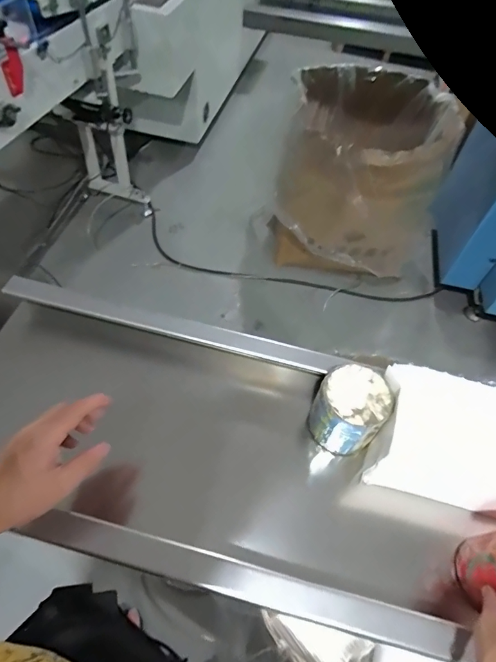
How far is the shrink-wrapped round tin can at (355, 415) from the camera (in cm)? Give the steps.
Edge pixels: (378, 372), (321, 447)
True span ≈ 12.1 cm
Apparent span = √((378 - 321)² + (447 - 372)²) = 94 px
Focal length ≈ 400 px
Distance from the camera = focal length × true span / apparent span = 400 × 12.1 / 94 = 51.5 cm
